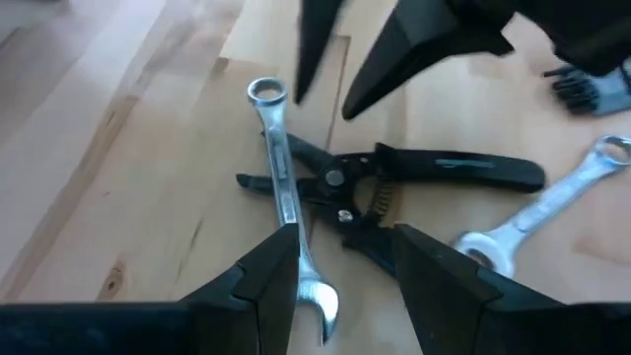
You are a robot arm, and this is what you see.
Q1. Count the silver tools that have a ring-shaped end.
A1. Two

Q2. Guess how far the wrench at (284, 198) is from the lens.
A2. 6.2 in.

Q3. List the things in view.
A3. Wrenches, black-handled pliers, a grey and black object, a wooden tabletop, black gripper fingers

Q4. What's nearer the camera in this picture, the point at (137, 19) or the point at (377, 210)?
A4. The point at (377, 210).

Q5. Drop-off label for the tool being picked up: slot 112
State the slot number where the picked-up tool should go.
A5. The tool should go in slot 112.

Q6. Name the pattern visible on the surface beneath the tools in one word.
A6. Woodgrain

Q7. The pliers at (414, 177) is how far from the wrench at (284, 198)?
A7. 2.8 in.

